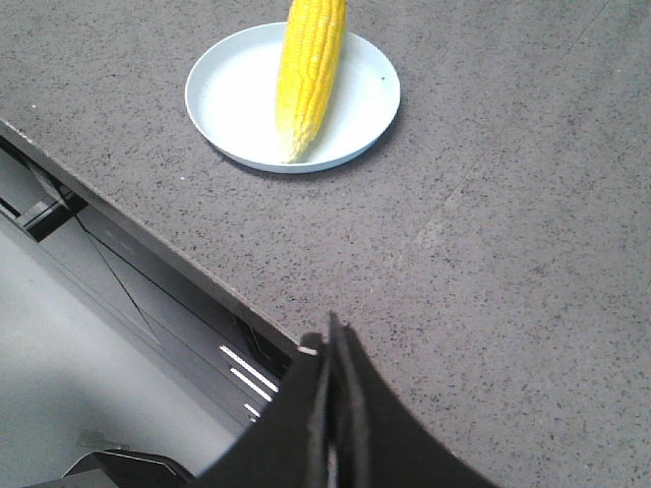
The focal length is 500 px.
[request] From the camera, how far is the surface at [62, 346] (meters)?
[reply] 1.192 m.
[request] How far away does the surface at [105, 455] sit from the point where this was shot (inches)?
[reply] 40.8 in.
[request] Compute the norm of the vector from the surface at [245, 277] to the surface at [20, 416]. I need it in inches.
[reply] 40.6 in.
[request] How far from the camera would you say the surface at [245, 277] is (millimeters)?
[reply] 352 mm.
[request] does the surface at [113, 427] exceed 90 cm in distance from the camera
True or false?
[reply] True.
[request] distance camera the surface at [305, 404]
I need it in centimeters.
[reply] 8.2 cm.
